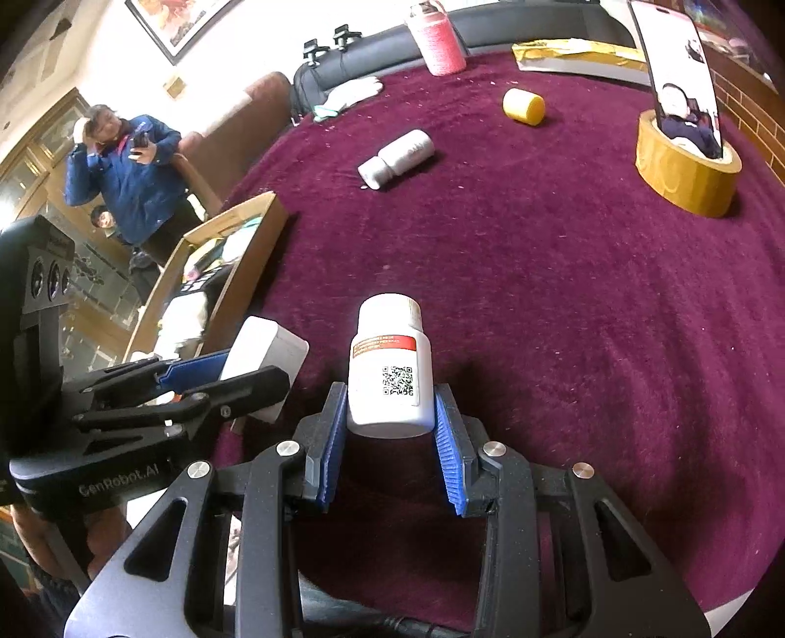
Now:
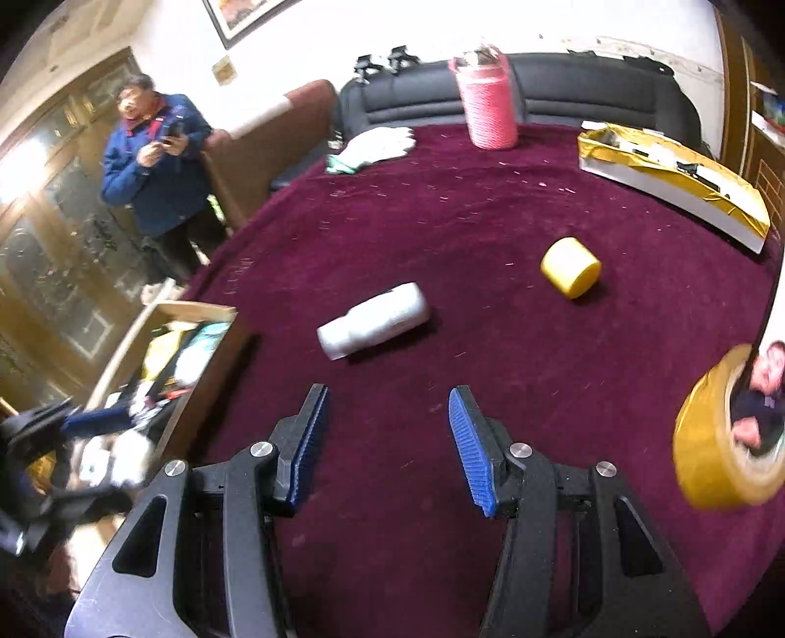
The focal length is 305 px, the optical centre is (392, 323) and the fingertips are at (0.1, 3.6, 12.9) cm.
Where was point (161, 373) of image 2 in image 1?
[206, 258]
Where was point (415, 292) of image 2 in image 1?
[421, 133]
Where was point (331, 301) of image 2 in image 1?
[353, 173]
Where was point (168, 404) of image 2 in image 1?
[221, 268]
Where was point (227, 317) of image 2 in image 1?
[267, 201]
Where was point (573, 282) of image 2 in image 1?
[528, 110]
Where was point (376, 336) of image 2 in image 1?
[400, 165]
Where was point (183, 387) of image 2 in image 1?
[232, 260]
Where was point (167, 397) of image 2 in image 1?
[218, 267]
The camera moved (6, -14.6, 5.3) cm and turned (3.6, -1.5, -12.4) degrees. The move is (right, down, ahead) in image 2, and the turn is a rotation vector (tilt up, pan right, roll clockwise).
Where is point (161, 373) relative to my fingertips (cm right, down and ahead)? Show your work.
Same point in image 1: (206, 258)
Lens distortion: too large to triangulate
Estimated depth: about 24.3 cm
Right of the camera: about -23.9 cm
Down from the camera: about 5.1 cm
Offset = (right, down, depth) - fingertips = (-23.9, 5.1, 24.3) - (0.1, 3.6, 12.9) = (-24.0, 1.5, 11.4) cm
If I closed now, would that point be between the fingertips? no
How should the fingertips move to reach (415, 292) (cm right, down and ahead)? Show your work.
Same point in image 1: (421, 133)
Lens distortion: too large to triangulate
Estimated depth: about 22.8 cm
Right of the camera = (x - centre x) * depth / focal length = (415 - 392) * 22.8 / 305 = 1.7 cm
Down from the camera = (y - centre y) * depth / focal length = (292 - 323) * 22.8 / 305 = -2.3 cm
Offset = (right, down, depth) - fingertips = (1.7, -2.3, 22.8) - (0.1, 3.6, 12.9) = (1.6, -5.9, 9.9) cm
If I closed now, would that point be between the fingertips? no
